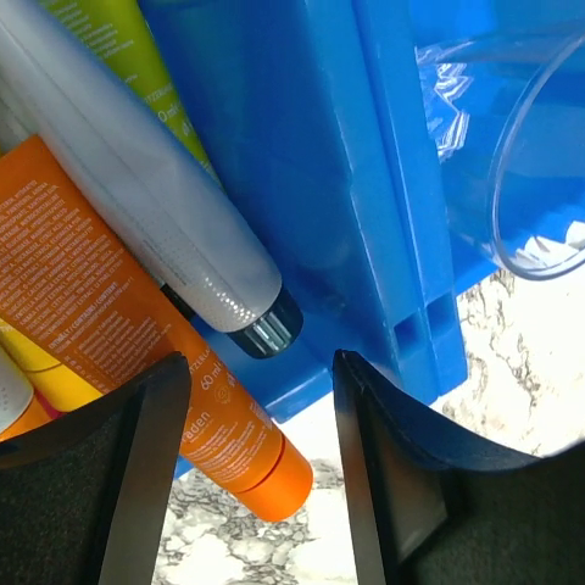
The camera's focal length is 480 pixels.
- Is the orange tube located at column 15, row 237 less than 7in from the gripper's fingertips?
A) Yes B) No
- A) Yes
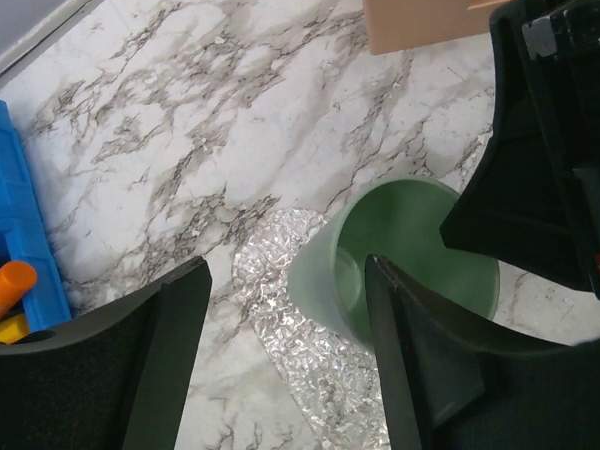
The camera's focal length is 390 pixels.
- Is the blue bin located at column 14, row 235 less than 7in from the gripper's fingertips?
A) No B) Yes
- A) No
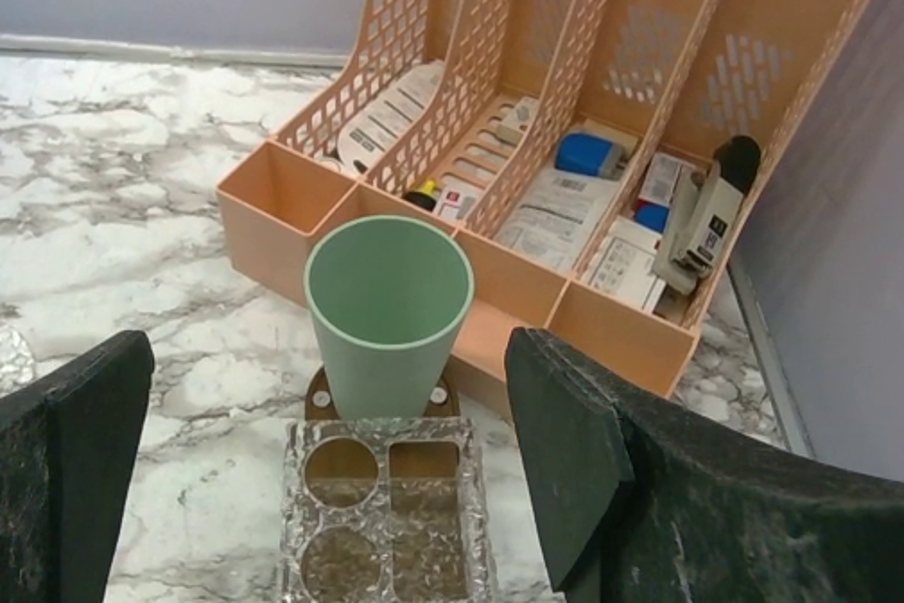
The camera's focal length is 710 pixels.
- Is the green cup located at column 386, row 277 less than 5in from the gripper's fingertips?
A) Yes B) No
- B) No
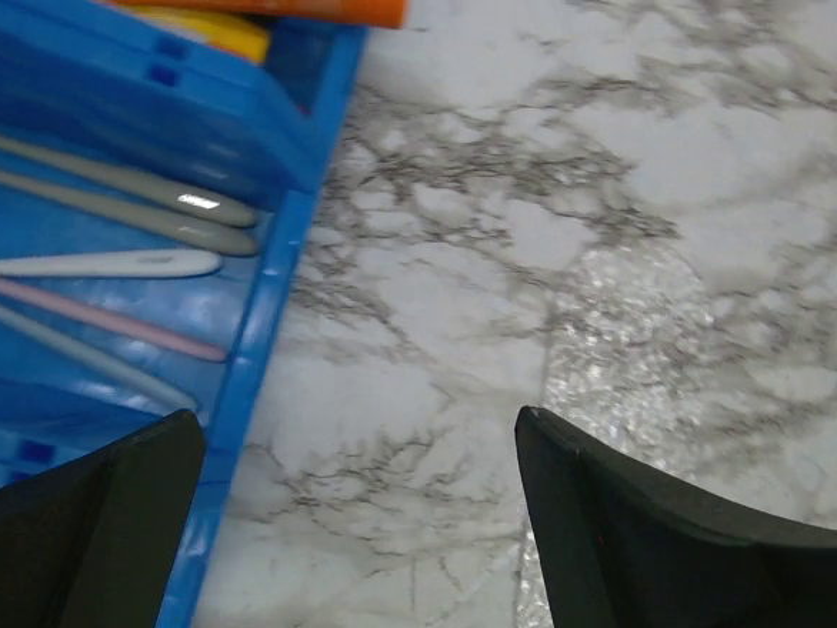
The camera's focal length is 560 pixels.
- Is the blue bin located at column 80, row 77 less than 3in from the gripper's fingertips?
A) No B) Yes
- A) No
